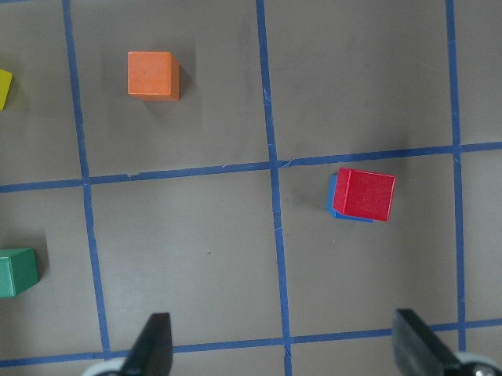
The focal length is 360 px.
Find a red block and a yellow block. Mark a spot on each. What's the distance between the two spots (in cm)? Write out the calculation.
Red block: pixel (365, 195), depth ≈ 38.1 cm
Yellow block: pixel (5, 88), depth ≈ 44.7 cm
Difference in the image plane ≈ 44.6 cm
Depth difference = 44.7 - 38.1 = 6.6 cm
Straight-line distance = √(difference in the image plane² + depth difference²) = √(44.6² + 6.6²) = 45.1 cm
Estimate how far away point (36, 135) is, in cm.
46.8
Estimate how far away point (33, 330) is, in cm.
49.0
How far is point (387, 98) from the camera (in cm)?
46.5
